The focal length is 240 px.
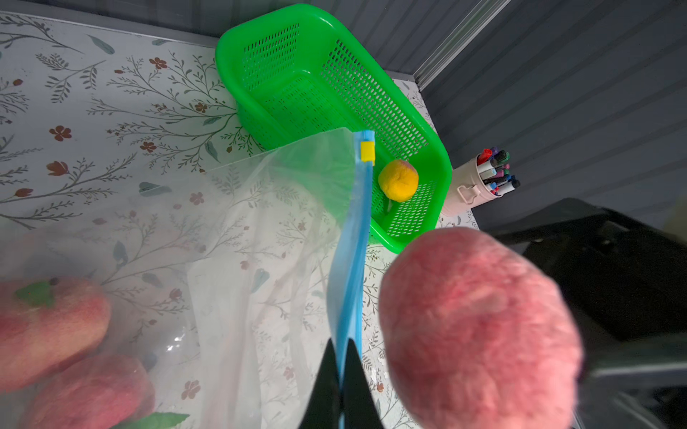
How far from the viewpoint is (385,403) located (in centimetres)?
35.1

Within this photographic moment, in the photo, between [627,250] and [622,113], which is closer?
[627,250]

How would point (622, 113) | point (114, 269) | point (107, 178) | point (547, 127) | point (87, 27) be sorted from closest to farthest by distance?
point (114, 269) → point (107, 178) → point (87, 27) → point (622, 113) → point (547, 127)

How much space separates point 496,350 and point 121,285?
12.85 inches

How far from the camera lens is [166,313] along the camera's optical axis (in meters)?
0.26

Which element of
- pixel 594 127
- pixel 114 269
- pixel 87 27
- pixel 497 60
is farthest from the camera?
pixel 497 60

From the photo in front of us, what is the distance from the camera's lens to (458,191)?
0.51m

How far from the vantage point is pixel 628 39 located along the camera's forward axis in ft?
1.39

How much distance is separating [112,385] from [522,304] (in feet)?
0.95

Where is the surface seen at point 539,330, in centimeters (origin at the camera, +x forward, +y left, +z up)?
(7.0, -5.7, -3.2)

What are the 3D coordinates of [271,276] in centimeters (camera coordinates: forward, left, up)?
(32.4, 9.6, -7.9)

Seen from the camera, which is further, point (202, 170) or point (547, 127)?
point (547, 127)

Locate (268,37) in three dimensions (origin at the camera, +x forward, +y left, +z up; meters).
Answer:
(0.338, 0.105, 0.232)

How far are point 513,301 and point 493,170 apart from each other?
1.526 ft

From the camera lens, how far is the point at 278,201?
0.35m

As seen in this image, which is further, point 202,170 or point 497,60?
point 497,60

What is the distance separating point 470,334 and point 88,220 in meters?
0.35

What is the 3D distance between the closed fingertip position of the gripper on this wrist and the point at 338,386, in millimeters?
25

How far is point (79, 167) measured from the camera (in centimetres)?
25.8

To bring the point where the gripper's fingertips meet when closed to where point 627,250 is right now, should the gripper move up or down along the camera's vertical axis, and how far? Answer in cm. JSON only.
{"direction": "up", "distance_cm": 3.4}

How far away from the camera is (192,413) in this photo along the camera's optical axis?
238mm

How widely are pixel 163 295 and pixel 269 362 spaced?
13.9 cm

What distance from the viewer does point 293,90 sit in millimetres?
437

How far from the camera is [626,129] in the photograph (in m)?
0.44

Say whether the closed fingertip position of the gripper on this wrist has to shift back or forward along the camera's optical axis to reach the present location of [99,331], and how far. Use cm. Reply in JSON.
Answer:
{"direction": "forward", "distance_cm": 10.3}

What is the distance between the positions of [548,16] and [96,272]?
0.85 metres

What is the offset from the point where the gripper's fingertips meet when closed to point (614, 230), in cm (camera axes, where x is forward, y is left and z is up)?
(3.0, -14.2, 4.3)
